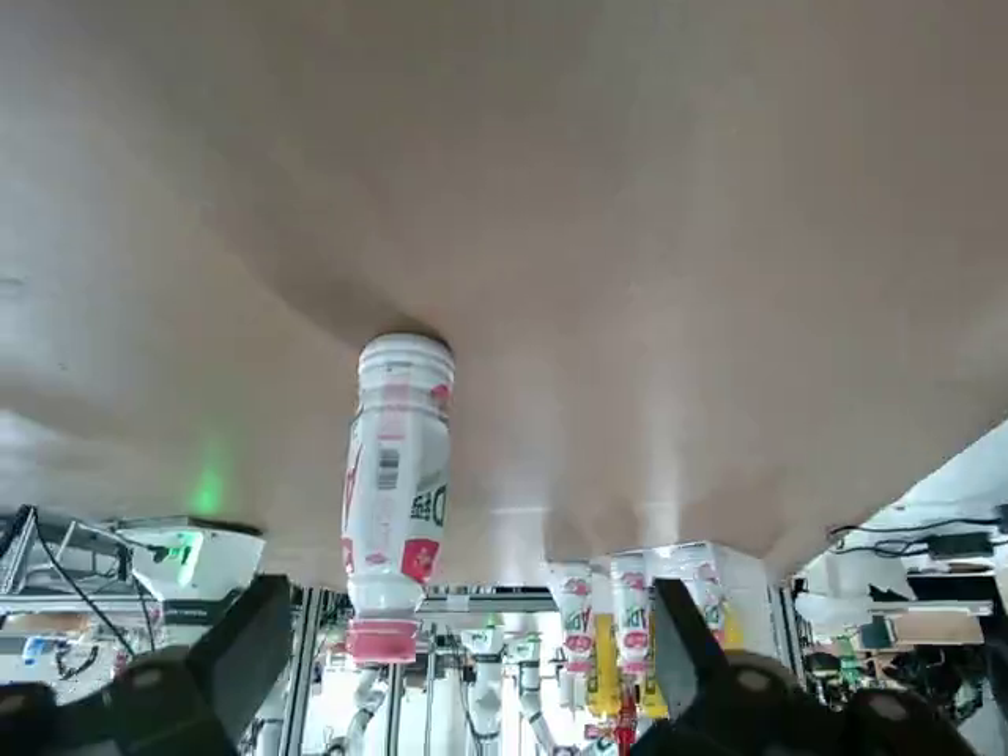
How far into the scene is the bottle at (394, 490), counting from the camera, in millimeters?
362

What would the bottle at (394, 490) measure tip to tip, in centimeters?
20.2

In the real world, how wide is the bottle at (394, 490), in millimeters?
61

